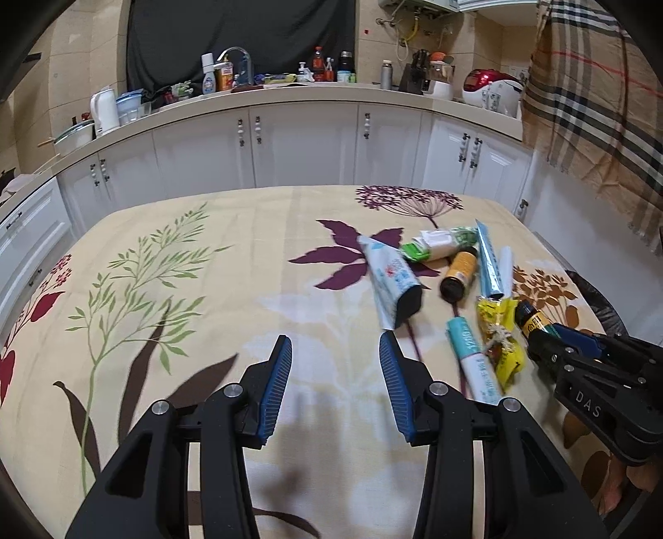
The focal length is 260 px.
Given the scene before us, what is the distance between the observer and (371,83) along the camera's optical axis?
46.87 inches

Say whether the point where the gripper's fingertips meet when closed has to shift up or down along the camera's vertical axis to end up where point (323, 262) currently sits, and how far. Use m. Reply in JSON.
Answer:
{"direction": "up", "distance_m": 0.049}

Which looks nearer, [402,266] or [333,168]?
[402,266]

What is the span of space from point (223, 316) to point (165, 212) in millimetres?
264

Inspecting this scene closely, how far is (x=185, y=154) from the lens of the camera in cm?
83.1

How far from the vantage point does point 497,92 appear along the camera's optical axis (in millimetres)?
635

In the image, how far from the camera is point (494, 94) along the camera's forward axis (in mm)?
643

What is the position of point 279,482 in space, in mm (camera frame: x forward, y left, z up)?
(98, 29, -106)

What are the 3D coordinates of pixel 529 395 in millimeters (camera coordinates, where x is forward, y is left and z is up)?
(128, -139, -84)

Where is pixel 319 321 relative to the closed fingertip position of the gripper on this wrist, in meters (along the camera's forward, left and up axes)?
(0.051, 0.011, 0.004)

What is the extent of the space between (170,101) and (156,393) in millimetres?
1681

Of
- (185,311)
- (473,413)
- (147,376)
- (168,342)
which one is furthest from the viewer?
(185,311)

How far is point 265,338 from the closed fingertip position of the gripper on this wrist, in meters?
0.061

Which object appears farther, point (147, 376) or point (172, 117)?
point (172, 117)

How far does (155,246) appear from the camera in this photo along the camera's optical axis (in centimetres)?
25.2

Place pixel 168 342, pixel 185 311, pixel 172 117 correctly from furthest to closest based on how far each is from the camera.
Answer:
pixel 172 117, pixel 185 311, pixel 168 342

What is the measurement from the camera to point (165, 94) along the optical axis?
95.6 cm

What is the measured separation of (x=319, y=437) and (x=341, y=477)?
27 mm

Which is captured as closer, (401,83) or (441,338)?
(441,338)

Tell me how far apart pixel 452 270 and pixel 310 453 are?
0.566 ft

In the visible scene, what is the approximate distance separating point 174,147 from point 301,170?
1.864ft

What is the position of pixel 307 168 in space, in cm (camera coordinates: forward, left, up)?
(101.0, 11.9, 46.5)

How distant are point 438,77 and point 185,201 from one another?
1321mm

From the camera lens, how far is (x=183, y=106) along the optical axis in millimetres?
683

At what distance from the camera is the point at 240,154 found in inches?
35.44

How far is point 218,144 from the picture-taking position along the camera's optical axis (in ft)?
2.776

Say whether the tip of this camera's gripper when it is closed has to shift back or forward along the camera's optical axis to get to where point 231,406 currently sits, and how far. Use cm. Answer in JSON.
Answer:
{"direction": "back", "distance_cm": 6.2}
